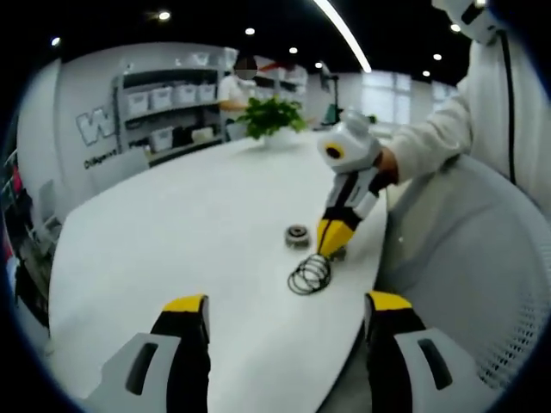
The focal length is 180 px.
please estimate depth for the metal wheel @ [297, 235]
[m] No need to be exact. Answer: About 0.3 m.
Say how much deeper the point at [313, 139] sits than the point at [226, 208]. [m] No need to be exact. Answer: About 0.9 m.
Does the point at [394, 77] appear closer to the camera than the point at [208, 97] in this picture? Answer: No.
